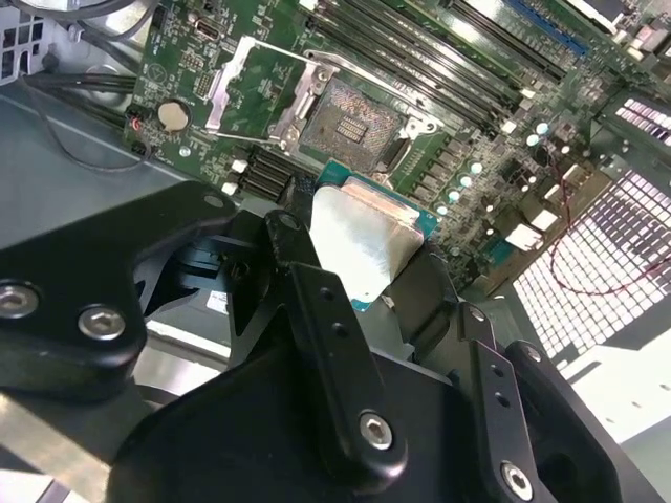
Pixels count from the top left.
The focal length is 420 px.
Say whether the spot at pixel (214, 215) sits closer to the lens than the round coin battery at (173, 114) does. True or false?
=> True
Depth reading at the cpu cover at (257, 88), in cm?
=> 27.8
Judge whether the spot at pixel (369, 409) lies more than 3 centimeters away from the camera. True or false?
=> True
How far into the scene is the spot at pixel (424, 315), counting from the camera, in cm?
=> 13.1
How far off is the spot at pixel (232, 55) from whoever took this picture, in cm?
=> 26.7
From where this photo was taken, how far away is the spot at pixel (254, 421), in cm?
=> 6.2
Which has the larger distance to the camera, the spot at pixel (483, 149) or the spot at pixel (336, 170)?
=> spot at pixel (483, 149)
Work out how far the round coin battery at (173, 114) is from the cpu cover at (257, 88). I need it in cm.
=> 6.1
